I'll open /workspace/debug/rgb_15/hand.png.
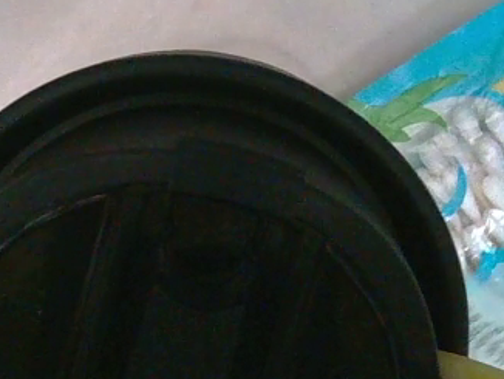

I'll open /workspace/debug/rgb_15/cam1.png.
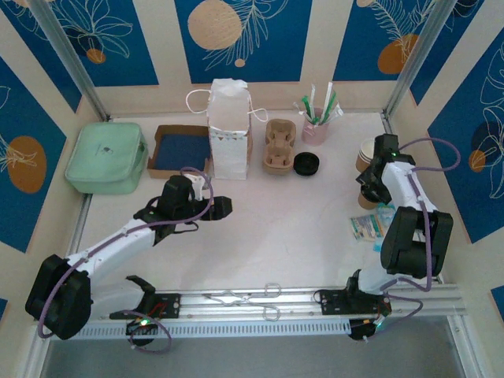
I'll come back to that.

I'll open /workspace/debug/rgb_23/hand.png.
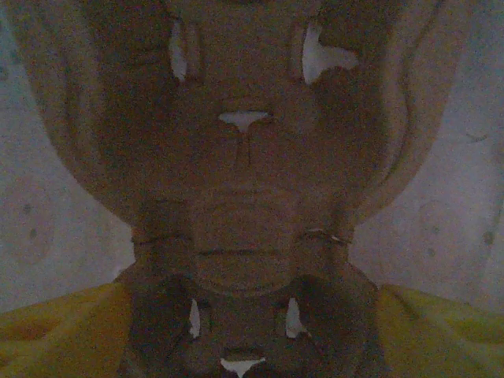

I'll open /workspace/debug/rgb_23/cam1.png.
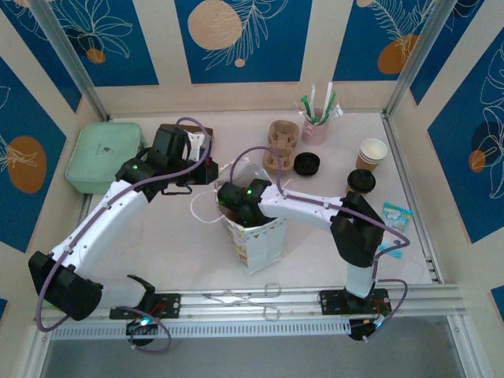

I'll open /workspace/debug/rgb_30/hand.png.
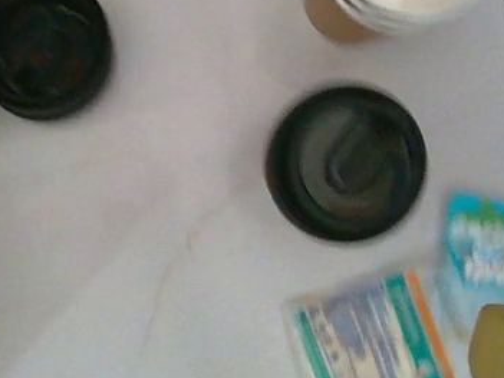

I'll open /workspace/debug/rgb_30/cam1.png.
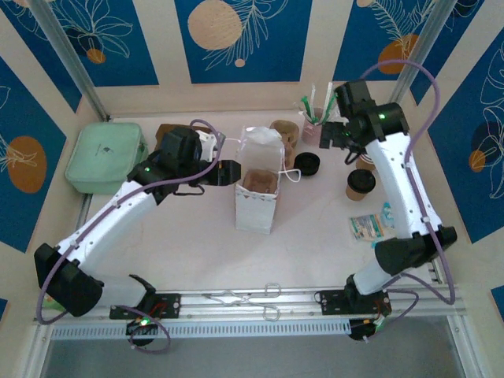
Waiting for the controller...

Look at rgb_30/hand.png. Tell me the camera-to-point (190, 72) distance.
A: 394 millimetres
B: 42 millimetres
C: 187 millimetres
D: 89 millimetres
A: 394 millimetres

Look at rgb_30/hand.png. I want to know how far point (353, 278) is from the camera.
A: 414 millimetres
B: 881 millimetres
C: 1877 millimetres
A: 414 millimetres

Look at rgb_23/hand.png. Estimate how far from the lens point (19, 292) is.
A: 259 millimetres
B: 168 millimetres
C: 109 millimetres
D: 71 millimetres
B: 168 millimetres

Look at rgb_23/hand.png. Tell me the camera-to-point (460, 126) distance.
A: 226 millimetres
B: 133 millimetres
B: 133 millimetres

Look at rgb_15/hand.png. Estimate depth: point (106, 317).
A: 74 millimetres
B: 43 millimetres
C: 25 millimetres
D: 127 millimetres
A: 74 millimetres

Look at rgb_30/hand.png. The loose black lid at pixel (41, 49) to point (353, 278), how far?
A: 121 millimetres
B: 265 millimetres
B: 265 millimetres

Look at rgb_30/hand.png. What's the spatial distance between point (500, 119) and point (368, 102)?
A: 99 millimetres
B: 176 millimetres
B: 176 millimetres

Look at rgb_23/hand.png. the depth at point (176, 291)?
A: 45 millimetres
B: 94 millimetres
B: 94 millimetres

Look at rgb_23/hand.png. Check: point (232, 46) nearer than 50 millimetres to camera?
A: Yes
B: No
B: No

